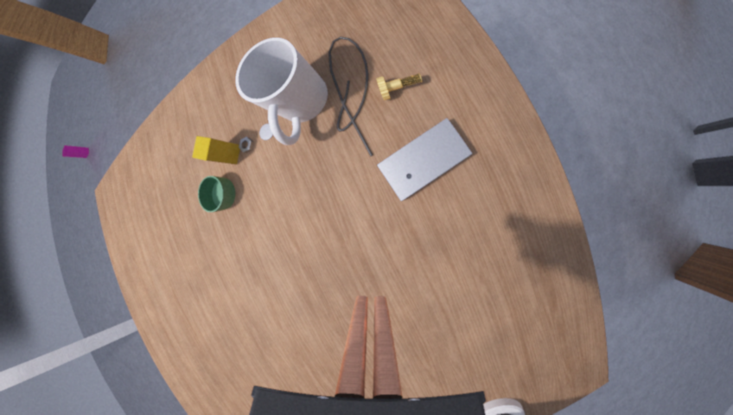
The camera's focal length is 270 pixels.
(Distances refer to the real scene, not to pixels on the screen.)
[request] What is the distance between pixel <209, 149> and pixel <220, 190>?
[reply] 88mm
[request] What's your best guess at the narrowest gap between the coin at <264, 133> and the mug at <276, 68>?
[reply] 21mm
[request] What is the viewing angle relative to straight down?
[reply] 12 degrees
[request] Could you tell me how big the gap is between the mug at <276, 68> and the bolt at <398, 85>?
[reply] 67mm
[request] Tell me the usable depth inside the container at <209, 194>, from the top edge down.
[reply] 29mm
